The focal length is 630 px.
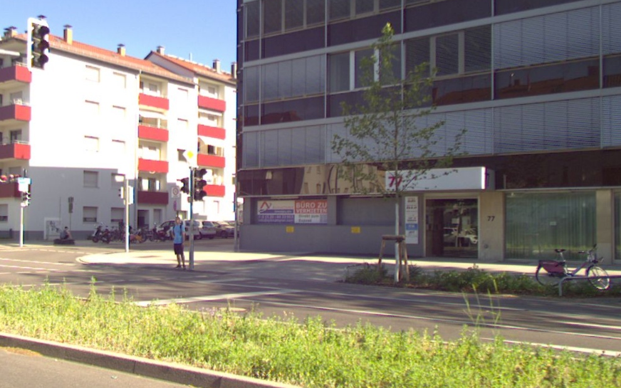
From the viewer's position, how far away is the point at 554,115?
25.7 meters

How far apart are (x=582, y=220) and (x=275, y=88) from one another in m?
14.2

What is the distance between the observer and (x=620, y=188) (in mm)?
24881

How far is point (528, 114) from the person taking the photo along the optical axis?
2613 centimetres

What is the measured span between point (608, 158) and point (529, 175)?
102 inches

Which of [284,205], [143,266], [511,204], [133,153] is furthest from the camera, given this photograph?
[133,153]

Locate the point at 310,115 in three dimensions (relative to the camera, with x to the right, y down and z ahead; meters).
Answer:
(-0.12, -3.66, 30.52)

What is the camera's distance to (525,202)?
88.9ft

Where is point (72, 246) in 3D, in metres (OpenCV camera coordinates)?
(-15.24, 3.27, 38.13)

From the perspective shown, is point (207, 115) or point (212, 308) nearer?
point (212, 308)

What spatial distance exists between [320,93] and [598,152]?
11.4 m

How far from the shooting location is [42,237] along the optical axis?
43131mm

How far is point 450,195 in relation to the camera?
28.0 metres

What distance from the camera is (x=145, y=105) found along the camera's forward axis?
52.4 meters

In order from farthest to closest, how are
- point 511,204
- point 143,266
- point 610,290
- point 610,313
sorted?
point 511,204, point 143,266, point 610,290, point 610,313

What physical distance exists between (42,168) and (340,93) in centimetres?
2510

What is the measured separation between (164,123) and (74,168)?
10764 mm

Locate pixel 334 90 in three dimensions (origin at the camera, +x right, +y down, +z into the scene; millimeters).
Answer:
(983, -4776, 30616)

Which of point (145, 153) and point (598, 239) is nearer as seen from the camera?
point (598, 239)

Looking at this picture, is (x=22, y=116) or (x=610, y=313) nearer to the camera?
(x=610, y=313)

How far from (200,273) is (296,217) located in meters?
11.2

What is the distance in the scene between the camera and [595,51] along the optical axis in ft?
82.8

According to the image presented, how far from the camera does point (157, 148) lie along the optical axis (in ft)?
180
